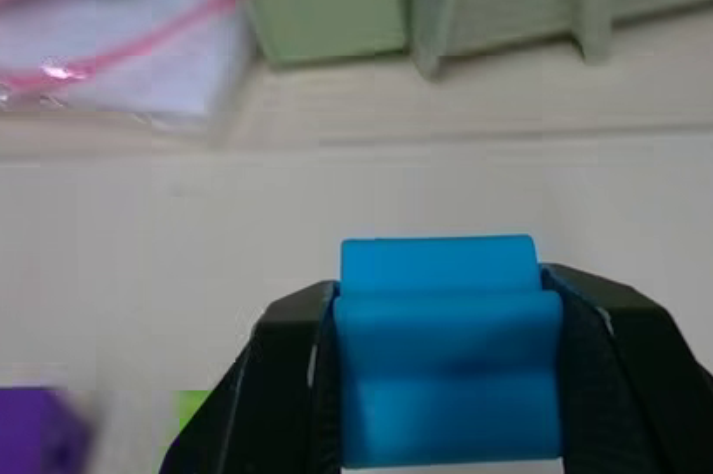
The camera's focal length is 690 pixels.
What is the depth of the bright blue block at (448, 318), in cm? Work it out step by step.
Physical size ≈ 3.0 cm
Endpoints: (447, 238), (452, 461)
Size in the image = sqrt((452 - 447)^2 + (461 - 238)^2) = 223 px
Distance = focal length * physical size / size in the image = 690 * 3.0 / 223 = 9.3 cm
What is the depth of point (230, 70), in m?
0.307
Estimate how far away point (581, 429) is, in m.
0.077
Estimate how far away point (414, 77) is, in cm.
30.8
